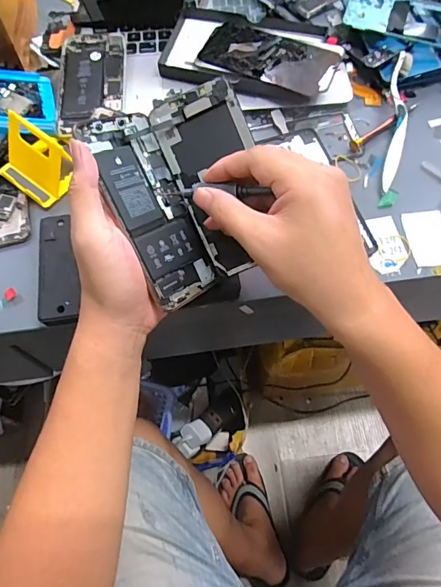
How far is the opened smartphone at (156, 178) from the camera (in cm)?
35.2
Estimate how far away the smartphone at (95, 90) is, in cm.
48.9
